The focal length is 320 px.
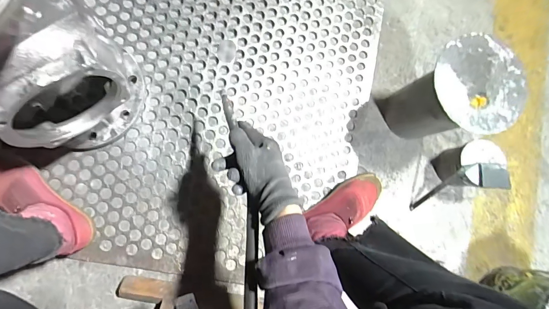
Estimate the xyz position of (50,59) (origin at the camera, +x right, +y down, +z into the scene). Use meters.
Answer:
(-0.256, -0.109, 0.371)

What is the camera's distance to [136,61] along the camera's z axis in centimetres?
62.6

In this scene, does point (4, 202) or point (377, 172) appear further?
point (377, 172)

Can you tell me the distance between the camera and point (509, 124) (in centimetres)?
49.7

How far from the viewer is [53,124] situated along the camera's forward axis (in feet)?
1.600

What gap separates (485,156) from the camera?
0.612m

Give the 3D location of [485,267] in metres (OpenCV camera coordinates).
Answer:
(0.433, 0.232, 0.666)

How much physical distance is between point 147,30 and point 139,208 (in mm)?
352

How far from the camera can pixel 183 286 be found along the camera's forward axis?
0.603 meters

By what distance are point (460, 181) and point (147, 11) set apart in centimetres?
70.7

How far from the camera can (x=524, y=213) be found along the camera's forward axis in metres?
0.662

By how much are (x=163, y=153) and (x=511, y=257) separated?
0.754m

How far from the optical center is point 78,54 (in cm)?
38.3

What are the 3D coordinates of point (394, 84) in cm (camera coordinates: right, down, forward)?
(26.2, -15.2, 70.4)

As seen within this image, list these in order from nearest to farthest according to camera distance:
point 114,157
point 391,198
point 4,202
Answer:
point 4,202
point 114,157
point 391,198

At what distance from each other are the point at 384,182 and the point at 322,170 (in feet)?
0.447

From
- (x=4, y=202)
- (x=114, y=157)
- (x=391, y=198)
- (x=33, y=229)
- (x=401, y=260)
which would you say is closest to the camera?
(x=401, y=260)

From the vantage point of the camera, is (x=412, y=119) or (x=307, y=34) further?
(x=307, y=34)

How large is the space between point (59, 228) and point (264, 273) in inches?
14.38

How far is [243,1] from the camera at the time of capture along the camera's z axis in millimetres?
676

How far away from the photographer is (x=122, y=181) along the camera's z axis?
0.617 meters

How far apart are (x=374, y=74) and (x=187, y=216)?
1.622 feet
